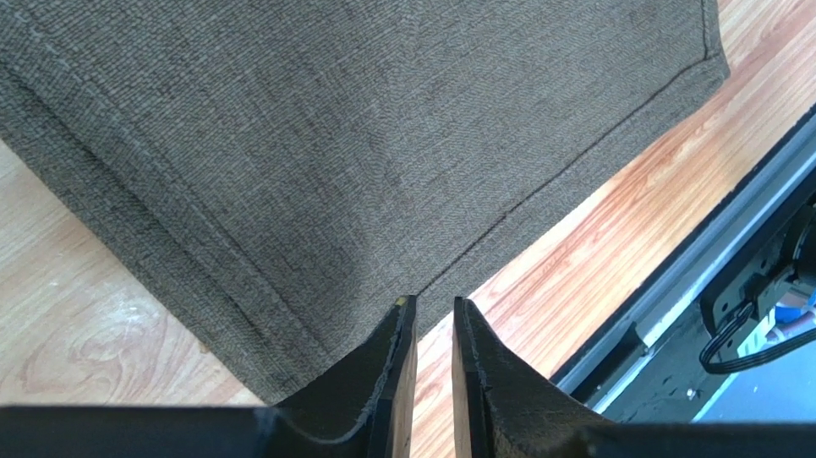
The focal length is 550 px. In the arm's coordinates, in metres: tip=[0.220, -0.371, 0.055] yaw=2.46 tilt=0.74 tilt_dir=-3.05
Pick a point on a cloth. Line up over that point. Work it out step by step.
Cloth: pixel (318, 111)
Going straight down, the gripper lands at: (361, 255)
Error right in the image: about -0.012 m
Error up in the image: about 0.050 m
Image right, in the arm's axes = (cos(yaw), sin(yaw)) = (cos(2.46), sin(2.46)) = (-0.777, 0.630)
Image up, in the arm's axes = (-sin(yaw), cos(yaw)) = (-0.630, -0.777)
Move = error right * image right + error up * image up = -0.012 * (-0.777, 0.630) + 0.050 * (-0.630, -0.777) = (-0.022, -0.046) m
Target = tip + move = (0.220, -0.371) + (-0.022, -0.046) = (0.198, -0.417) m
Length of the move = sqrt((-0.022)^2 + (-0.046)^2) = 0.051 m
Lined up before moving (within 0.02 m)? 0.051 >= 0.02, so no
